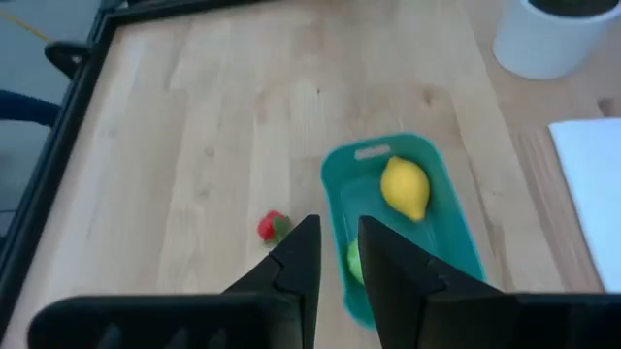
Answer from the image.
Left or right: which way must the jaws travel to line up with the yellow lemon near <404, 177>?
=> Right.
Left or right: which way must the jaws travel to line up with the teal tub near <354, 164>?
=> Right.
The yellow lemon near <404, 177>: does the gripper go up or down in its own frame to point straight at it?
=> Down.
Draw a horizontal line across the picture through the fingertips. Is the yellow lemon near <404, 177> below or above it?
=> Above.
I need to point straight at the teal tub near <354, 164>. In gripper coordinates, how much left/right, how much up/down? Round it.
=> 3 cm right and 4 cm down.
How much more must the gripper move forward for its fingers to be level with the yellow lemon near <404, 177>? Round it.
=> About 17 cm.
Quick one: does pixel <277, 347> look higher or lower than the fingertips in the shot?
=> Lower.
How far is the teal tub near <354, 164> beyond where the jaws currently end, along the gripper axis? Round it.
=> About 20 cm.
